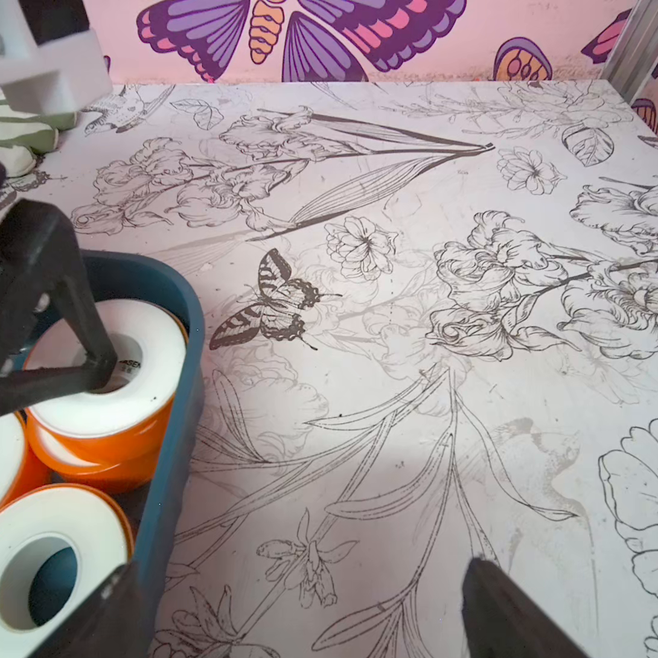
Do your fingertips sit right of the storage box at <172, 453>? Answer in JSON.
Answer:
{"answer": true}
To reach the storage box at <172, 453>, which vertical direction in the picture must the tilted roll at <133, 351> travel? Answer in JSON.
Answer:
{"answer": "down"}
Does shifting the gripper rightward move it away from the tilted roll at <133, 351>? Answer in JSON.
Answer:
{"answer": true}
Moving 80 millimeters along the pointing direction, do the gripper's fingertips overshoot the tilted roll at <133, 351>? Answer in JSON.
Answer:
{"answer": false}
